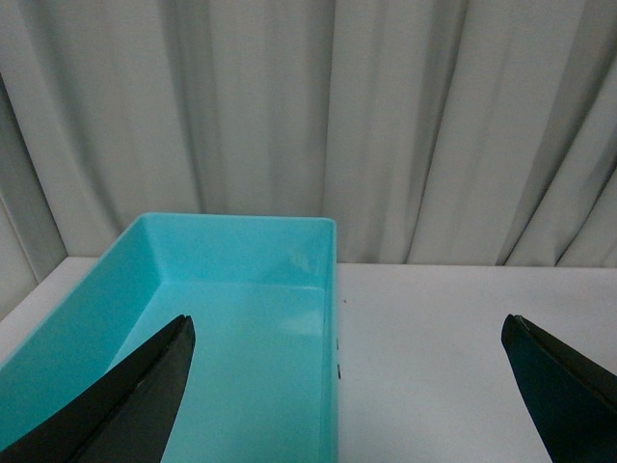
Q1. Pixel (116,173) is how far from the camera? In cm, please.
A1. Roughly 49.4cm.

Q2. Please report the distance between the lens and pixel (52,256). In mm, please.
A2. Roughly 545mm.

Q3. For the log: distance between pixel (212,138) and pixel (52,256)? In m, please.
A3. Roughly 0.301m.

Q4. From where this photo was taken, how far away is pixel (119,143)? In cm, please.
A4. Roughly 47.0cm.

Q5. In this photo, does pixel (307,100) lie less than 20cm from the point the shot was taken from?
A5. No.

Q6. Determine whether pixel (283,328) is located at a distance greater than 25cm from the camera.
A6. Yes.

